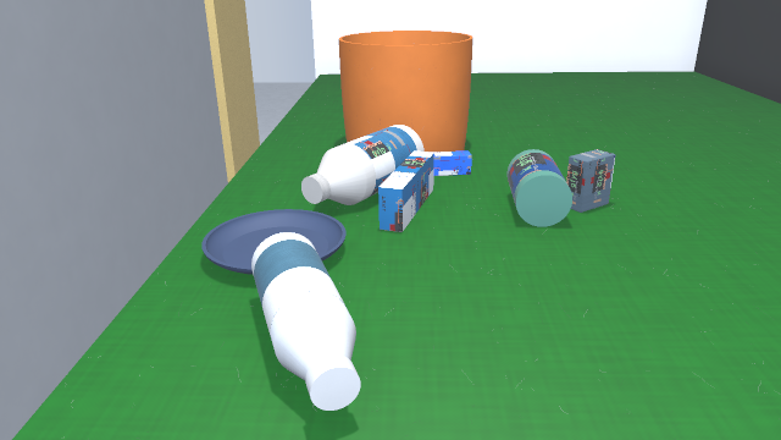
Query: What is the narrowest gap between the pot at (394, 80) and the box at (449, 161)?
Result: 1.6 centimeters
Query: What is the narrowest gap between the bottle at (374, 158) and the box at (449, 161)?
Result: 1.2 centimeters
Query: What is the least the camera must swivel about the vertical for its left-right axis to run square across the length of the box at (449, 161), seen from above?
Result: 85°
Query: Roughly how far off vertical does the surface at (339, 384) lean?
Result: 0°
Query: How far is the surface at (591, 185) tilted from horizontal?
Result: 90°
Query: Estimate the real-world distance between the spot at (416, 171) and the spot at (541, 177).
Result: 13.0 centimeters
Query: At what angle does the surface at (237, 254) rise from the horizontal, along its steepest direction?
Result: 0°
